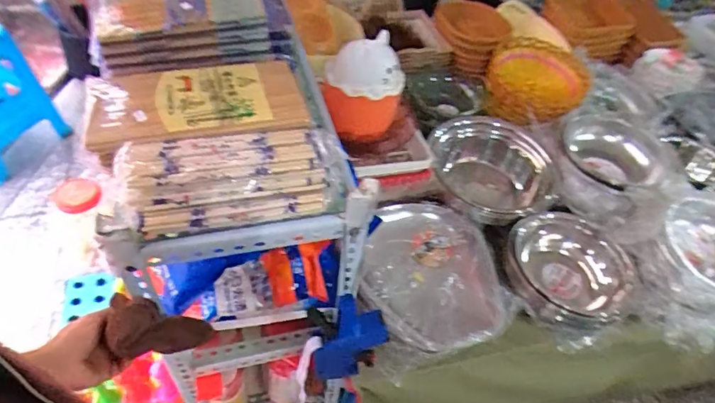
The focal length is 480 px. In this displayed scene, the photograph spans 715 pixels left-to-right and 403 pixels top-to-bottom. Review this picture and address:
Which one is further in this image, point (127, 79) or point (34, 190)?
point (34, 190)

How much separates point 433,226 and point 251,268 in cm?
45.3

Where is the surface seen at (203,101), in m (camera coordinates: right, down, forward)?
(-0.208, -0.134, 0.641)

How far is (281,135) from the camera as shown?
24.18 inches

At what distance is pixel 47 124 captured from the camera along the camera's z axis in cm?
183.2

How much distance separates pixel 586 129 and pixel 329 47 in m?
0.735

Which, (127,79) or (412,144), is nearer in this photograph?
(127,79)

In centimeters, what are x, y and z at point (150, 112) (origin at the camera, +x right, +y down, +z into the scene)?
(-27.1, -11.6, 62.2)

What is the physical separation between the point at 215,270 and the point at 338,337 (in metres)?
0.229

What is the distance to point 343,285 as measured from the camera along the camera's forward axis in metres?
0.728

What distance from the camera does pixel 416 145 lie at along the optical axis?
1074 millimetres

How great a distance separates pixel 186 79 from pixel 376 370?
608 mm

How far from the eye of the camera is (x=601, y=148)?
4.256 ft

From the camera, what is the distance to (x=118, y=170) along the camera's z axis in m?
0.548

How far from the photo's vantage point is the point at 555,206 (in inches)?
44.77

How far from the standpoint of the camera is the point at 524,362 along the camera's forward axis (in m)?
1.051

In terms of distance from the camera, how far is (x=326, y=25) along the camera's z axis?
1.323 meters

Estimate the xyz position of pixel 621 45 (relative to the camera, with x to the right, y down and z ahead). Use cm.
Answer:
(90.0, -53.0, 162.0)

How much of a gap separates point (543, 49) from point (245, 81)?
3.658ft

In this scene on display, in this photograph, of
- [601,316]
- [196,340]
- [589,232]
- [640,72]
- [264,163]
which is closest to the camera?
[264,163]

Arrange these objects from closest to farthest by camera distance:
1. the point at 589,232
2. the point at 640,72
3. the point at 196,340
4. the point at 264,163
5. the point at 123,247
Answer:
the point at 123,247
the point at 264,163
the point at 196,340
the point at 589,232
the point at 640,72

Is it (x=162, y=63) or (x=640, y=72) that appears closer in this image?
(x=162, y=63)

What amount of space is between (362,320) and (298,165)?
12.93 inches
